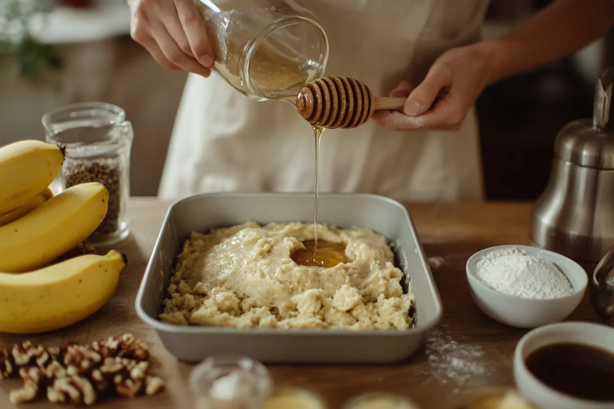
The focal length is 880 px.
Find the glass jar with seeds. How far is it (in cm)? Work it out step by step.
Pixel: (96, 157)
Opposite edges: (79, 104), (121, 240)
Apparent span = sqrt((121 - 79)^2 + (240 - 104)^2) = 142 px
Physical span ≈ 13.2 cm
Distance from the camera = focal length * physical span / apparent span = 880 * 13.2 / 142 = 81.8 cm
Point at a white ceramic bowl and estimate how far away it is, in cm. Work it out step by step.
Pixel: (527, 306)
Opposite edges: (470, 294), (584, 291)
Apparent span = sqrt((584 - 470)^2 + (294 - 291)^2) = 114 px
Physical span ≈ 8.7 cm
Distance from the camera = focal length * physical span / apparent span = 880 * 8.7 / 114 = 67.2 cm
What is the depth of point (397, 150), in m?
0.936
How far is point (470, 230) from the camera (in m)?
0.861
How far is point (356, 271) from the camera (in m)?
0.741
